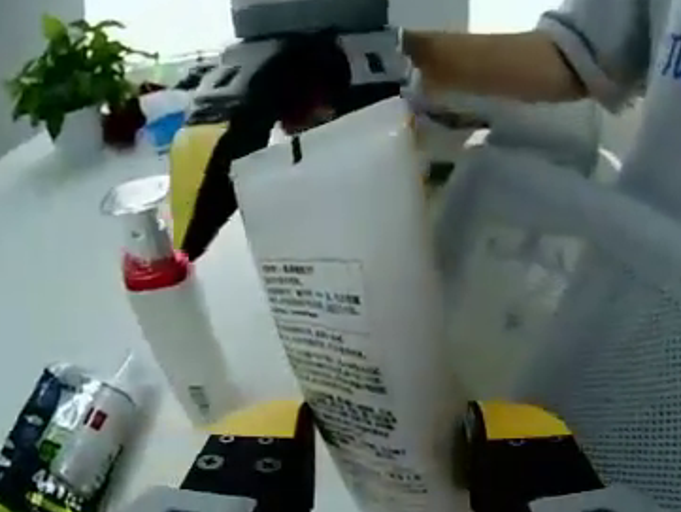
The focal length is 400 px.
- Between the spot at x=46, y=274 and the spot at x=83, y=465, which is at greater depth?
= spot at x=46, y=274
- What's the depth of the spot at x=598, y=382 in this frame? [m] Number only.
= 0.188
- Estimate depth: the spot at x=680, y=165. [m] Number only.
= 0.171
- Give me the depth of the spot at x=146, y=373. [m] Number only.
= 0.292
- what is distance of the spot at x=261, y=361 to the camera
[m] Number only.
= 0.306
